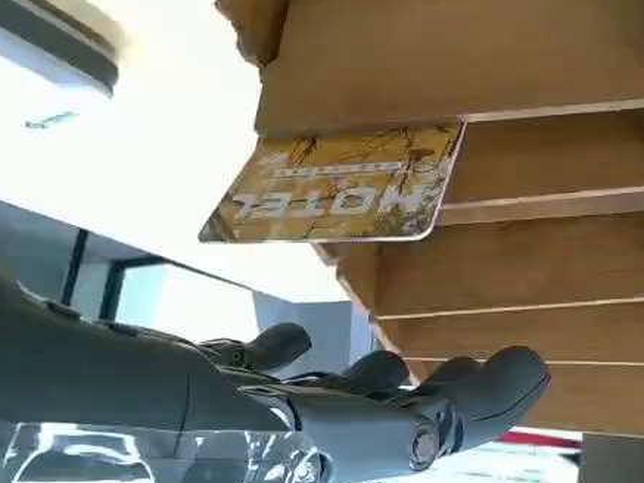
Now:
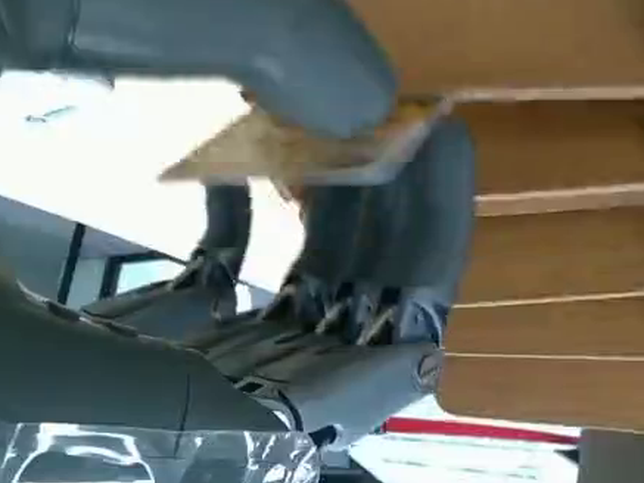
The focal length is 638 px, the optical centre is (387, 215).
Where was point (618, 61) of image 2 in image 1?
[612, 67]
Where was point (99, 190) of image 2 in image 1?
[101, 196]
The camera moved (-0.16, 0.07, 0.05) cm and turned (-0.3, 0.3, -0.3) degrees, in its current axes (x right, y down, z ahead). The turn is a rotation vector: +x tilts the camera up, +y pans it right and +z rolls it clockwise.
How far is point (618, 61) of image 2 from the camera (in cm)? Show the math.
In image 1: (612, 67)
Lens distortion: small
Corrected for the turn = (612, 67) rotated by (0.3, -0.3, 0.3) degrees = (609, 65)
Shift in x = 609 - 618 = -9 px, too small to triangulate
Depth: about 12.8 cm
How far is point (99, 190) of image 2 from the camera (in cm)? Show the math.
In image 1: (101, 196)
Lens distortion: small
Corrected for the turn = (101, 196) rotated by (0.3, -0.3, 0.3) degrees = (97, 191)
Shift in x = 97 - 99 = -2 px, too small to triangulate
Depth: about 45.5 cm
